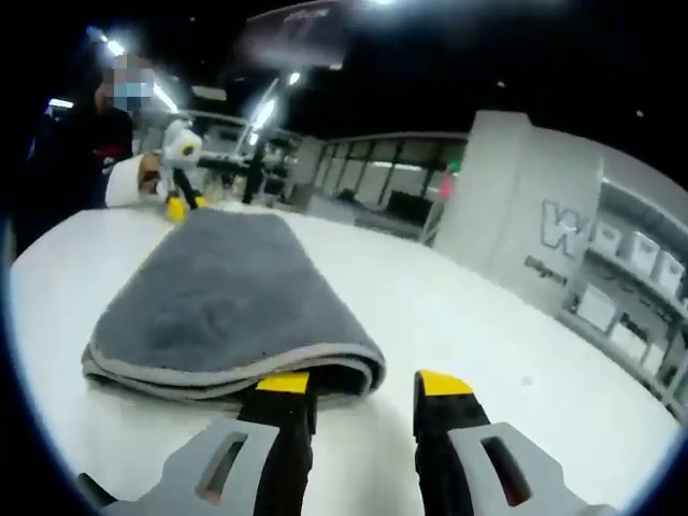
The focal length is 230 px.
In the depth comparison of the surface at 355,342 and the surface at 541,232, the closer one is the surface at 355,342.
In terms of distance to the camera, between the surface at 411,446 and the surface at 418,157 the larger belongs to the surface at 418,157.
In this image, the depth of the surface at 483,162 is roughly two hundred twelve centimetres.
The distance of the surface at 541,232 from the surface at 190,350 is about two hundred sixty-two centimetres.
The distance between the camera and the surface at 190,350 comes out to eight centimetres.
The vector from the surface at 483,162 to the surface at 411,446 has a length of two hundred seventy-seven centimetres.
